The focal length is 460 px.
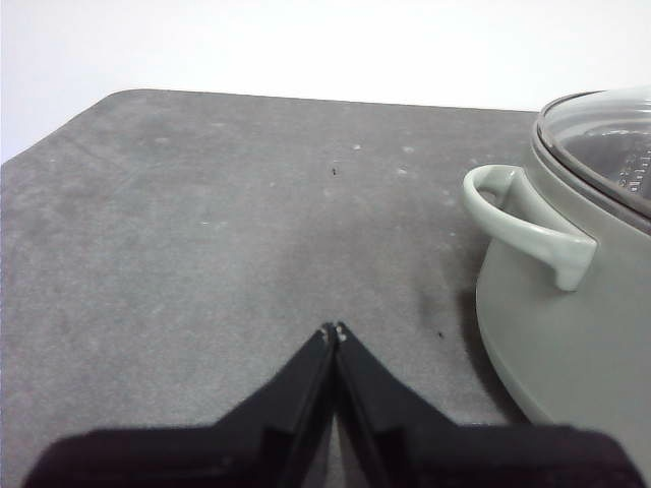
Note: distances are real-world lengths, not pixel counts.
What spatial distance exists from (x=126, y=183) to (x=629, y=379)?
43.7 cm

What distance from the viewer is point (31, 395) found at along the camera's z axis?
0.808 feet

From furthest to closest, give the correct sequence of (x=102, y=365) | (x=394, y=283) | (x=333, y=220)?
(x=333, y=220)
(x=394, y=283)
(x=102, y=365)

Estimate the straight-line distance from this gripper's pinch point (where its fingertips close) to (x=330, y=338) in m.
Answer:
0.016

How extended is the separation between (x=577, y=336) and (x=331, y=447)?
0.124 m

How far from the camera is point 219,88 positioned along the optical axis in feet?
2.389

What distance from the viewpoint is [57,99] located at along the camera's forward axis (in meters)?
0.731

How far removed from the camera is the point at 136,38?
690 millimetres

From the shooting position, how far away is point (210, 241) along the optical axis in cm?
37.8

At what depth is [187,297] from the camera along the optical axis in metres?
0.319

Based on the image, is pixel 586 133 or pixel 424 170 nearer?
pixel 586 133

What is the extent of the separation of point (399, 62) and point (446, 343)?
539 mm

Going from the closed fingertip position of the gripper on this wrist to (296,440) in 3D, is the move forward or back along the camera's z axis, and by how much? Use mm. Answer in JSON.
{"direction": "back", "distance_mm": 56}

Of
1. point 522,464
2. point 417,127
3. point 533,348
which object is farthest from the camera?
point 417,127

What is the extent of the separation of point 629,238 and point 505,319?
0.274 feet

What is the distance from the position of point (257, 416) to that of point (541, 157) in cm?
18.4

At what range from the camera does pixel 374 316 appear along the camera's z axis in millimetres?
313

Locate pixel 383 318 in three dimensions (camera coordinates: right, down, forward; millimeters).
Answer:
(34, 50, 312)

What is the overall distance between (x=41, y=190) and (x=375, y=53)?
0.493 m

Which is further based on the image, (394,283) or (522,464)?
(394,283)

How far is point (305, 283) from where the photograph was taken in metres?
0.340

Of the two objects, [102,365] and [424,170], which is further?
[424,170]

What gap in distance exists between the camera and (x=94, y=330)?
288 millimetres

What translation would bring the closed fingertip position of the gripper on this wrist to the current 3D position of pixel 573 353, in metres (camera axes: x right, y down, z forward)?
(0.100, 0.018, 0.061)

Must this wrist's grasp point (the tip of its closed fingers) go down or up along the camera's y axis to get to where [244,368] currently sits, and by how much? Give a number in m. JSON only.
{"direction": "down", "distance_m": 0.046}

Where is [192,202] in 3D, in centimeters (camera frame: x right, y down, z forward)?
(-13.1, -3.9, 43.1)

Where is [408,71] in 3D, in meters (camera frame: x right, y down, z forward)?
(0.117, -0.269, 0.718)
